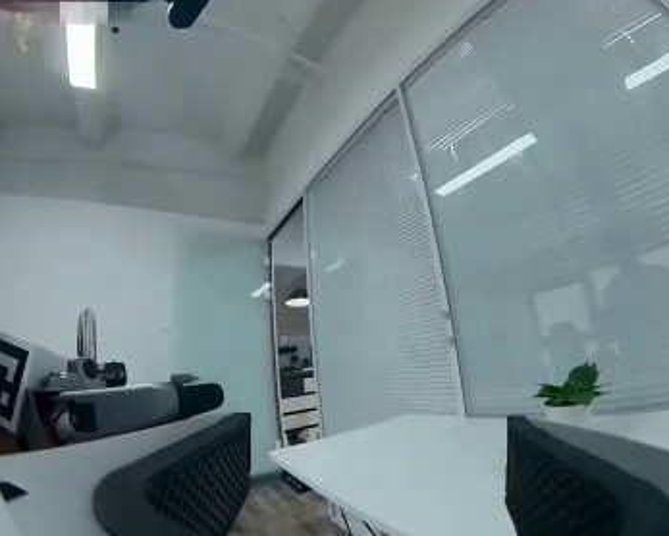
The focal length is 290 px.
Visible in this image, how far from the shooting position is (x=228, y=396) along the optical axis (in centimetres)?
223.3

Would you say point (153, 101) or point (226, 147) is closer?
point (153, 101)

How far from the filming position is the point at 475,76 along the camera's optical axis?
0.945m

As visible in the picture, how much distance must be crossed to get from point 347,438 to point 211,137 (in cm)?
310.7

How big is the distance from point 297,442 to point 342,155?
2.332 m

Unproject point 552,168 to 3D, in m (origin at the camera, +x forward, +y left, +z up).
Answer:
(0.694, -0.627, 0.301)

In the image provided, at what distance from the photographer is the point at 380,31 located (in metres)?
1.515

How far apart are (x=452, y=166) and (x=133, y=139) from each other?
2990 mm

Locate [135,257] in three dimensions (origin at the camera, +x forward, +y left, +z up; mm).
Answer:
(2245, 1654, 97)

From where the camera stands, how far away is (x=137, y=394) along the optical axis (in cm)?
15.7

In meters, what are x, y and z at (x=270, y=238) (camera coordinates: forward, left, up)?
(2.814, 0.614, 0.287)

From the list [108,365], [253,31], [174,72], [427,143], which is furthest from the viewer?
[174,72]

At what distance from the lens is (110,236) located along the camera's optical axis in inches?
86.39

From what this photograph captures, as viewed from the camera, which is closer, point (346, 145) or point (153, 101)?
point (346, 145)

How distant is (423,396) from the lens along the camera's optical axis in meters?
1.032

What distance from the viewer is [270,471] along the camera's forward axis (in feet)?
7.131

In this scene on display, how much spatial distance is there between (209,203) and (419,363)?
8.033 ft

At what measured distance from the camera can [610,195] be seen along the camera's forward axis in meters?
0.551

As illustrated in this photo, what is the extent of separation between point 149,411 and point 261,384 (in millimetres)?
2462

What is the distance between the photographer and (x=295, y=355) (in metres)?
2.590

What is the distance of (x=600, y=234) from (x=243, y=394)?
252.0 cm

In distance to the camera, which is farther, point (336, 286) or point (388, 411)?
point (336, 286)

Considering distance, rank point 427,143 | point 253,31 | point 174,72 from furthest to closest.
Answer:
point 174,72
point 253,31
point 427,143
